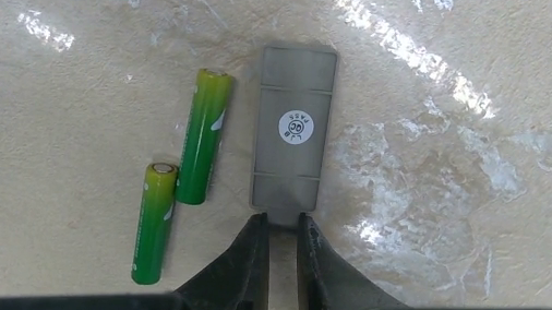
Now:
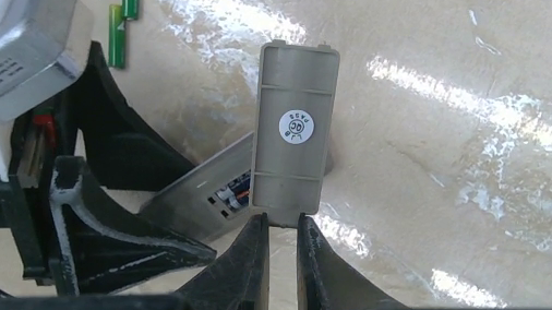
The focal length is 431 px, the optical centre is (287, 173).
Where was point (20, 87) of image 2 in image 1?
out of view
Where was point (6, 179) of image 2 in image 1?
out of view
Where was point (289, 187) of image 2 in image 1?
moved
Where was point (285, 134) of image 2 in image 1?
moved
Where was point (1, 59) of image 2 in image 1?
moved
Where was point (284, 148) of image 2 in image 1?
moved
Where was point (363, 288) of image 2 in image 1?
on the gripper
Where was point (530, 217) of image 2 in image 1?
out of view
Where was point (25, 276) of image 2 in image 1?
out of view
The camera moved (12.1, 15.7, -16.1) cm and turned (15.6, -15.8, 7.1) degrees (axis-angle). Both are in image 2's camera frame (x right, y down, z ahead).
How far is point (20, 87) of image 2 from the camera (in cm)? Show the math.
Same point in image 1: out of view, so can't triangulate
Estimated depth ≈ 14.4 cm
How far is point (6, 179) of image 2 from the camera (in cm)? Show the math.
Same point in image 1: out of view, so can't triangulate
Estimated depth ≈ 17.1 cm
